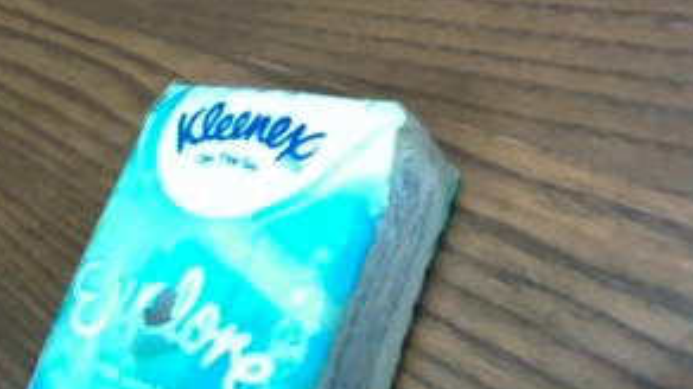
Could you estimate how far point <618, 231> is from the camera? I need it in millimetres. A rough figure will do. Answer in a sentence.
From the lens, point <618, 231> is about 119 mm away.
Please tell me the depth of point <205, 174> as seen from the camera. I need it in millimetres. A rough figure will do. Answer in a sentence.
Point <205, 174> appears at a camera distance of 120 mm.
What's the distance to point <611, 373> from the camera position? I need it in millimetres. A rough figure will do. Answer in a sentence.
The range from the camera to point <611, 373> is 111 mm.
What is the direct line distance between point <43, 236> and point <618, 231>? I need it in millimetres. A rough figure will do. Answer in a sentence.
From point <43, 236> to point <618, 231> it is 122 mm.
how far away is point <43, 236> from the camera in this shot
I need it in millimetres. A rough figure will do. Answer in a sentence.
From the viewpoint of this photo, point <43, 236> is 172 mm away.
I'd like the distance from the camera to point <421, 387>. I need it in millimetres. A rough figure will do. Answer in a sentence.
The range from the camera to point <421, 387> is 121 mm.
